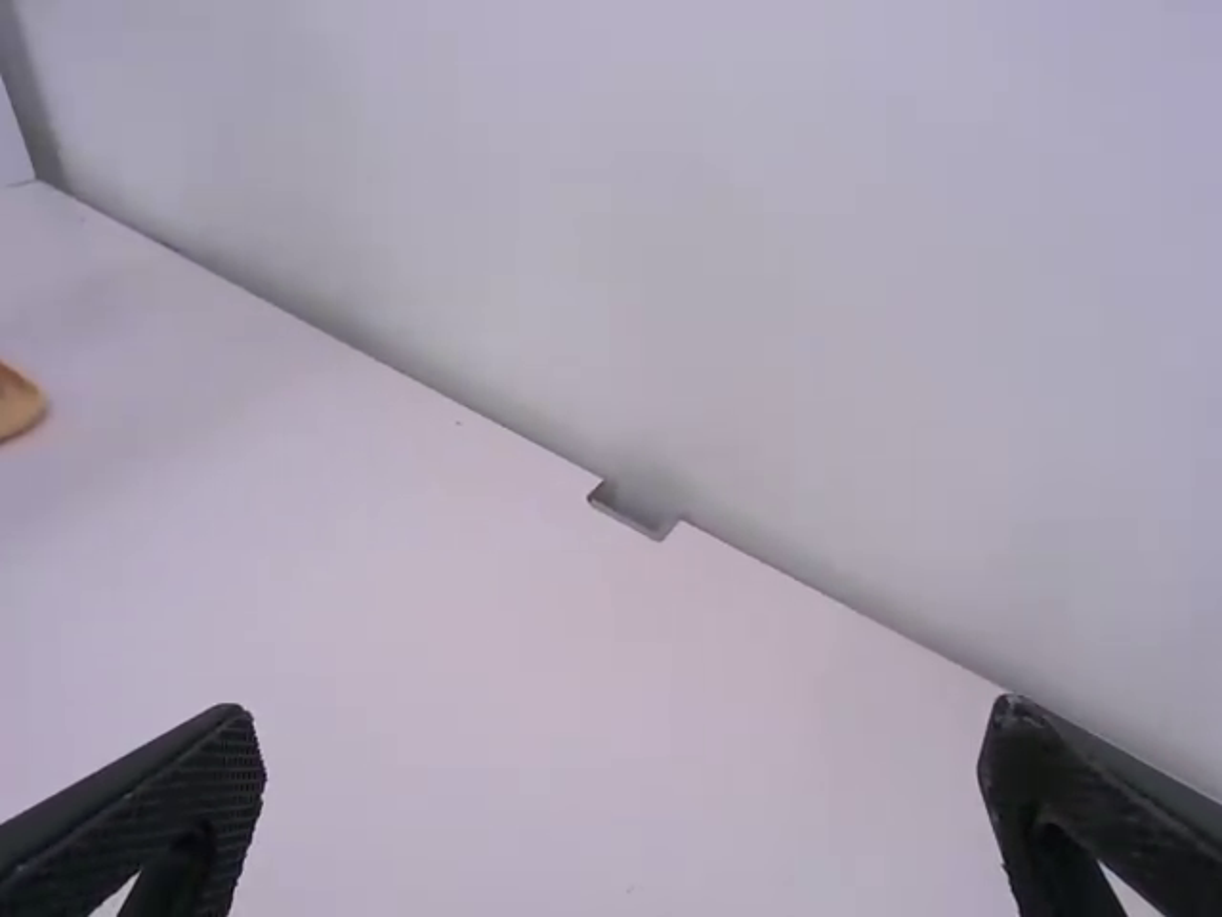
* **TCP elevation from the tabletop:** 281 mm
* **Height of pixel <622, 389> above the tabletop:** 65 mm
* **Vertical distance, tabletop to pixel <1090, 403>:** 186 mm
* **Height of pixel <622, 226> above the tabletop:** 180 mm
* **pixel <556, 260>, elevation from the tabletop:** 139 mm
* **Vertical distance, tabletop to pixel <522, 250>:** 136 mm
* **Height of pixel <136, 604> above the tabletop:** 0 mm
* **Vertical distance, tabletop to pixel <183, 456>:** 0 mm
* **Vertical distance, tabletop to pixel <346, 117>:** 181 mm
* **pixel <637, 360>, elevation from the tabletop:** 92 mm
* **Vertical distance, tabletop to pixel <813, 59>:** 301 mm
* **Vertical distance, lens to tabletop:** 367 mm
